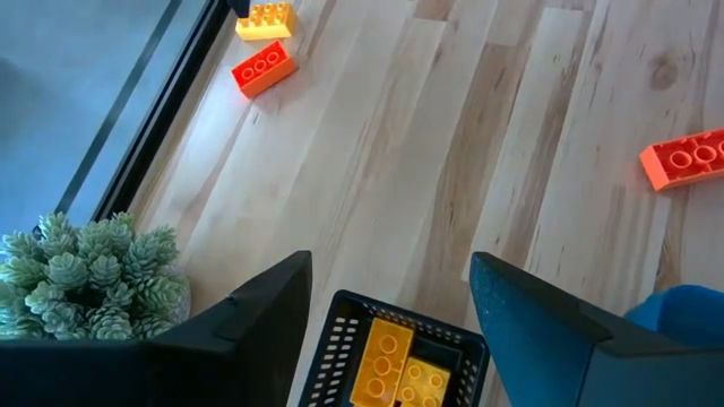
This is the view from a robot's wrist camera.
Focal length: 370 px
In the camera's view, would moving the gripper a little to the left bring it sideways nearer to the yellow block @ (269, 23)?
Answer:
Yes.
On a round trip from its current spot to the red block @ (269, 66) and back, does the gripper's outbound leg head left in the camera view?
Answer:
Yes.
